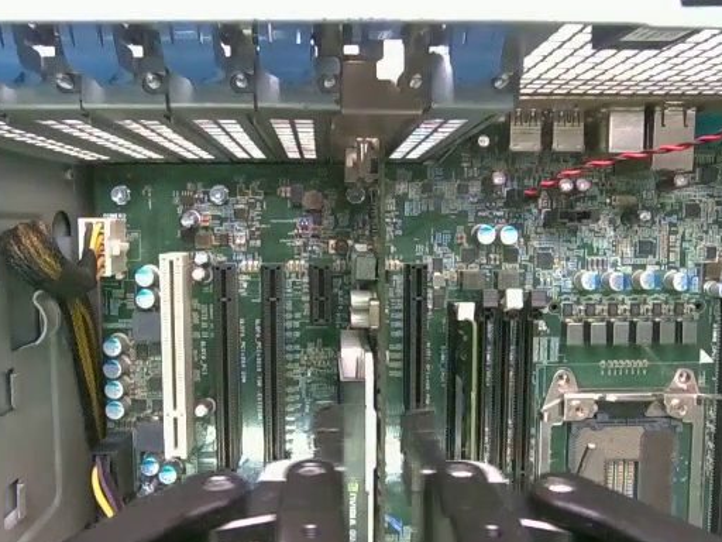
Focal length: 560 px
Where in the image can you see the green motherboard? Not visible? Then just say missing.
(570,246)
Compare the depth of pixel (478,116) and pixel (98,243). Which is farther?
pixel (98,243)
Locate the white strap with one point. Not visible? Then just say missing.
missing
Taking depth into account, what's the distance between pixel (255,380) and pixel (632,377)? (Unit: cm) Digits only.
16.9
